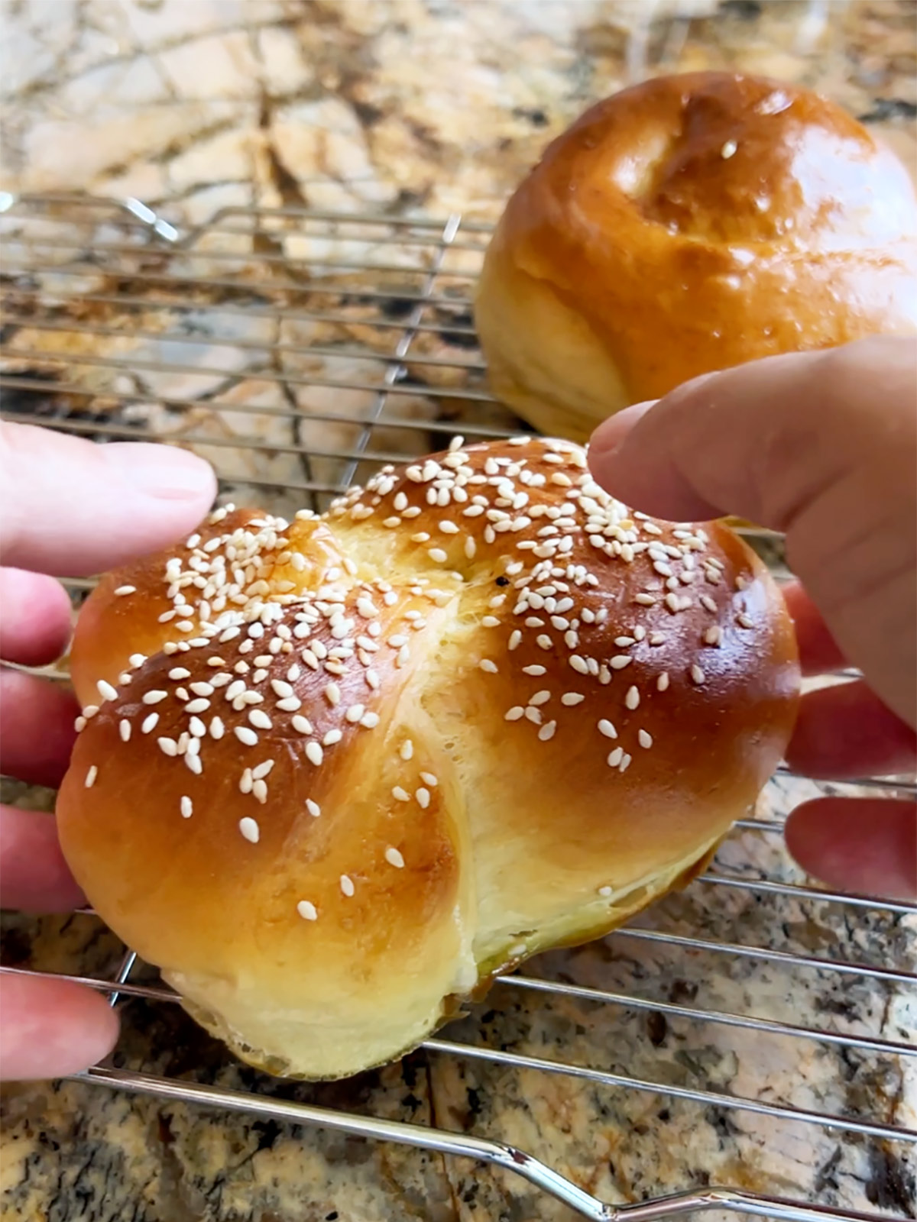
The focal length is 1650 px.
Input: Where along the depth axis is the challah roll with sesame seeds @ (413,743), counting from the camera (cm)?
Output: 24.7 cm
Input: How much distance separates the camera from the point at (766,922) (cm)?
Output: 27.5 cm
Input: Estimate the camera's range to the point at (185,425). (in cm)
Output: 35.9 cm
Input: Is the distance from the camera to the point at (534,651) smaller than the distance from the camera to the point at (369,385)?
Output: yes
